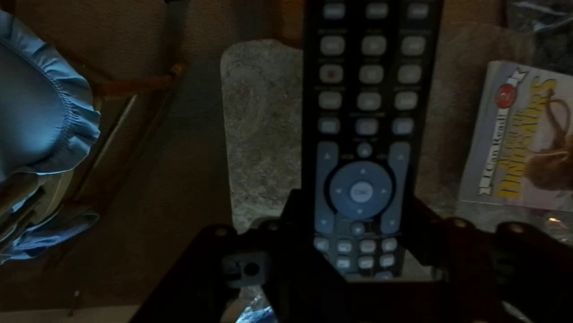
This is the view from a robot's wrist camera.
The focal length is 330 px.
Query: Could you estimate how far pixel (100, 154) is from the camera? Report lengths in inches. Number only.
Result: 29.7
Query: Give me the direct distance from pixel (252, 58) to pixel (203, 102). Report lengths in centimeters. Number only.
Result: 58.5
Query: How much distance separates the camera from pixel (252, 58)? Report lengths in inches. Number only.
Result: 14.2
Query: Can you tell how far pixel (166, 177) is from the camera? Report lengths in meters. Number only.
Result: 0.962
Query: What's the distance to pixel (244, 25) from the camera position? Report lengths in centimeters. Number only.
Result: 86.8
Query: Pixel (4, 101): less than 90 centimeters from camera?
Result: Yes.
